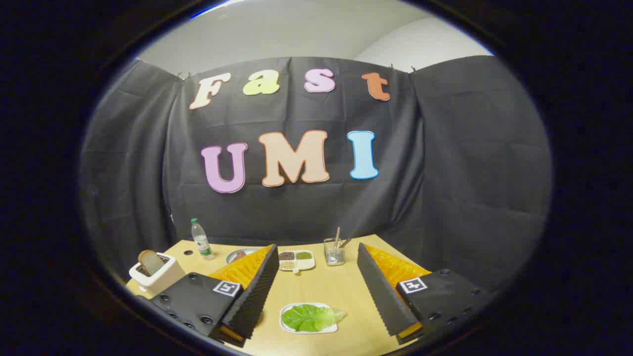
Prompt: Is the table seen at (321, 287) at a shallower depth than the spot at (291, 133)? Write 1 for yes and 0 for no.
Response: 1

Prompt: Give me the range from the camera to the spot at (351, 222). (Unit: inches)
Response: 36.0 inches

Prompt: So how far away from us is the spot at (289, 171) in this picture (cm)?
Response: 89.4 centimeters

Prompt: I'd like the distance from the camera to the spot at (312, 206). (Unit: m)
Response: 0.919 meters

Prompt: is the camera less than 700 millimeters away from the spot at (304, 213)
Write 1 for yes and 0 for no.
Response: 0

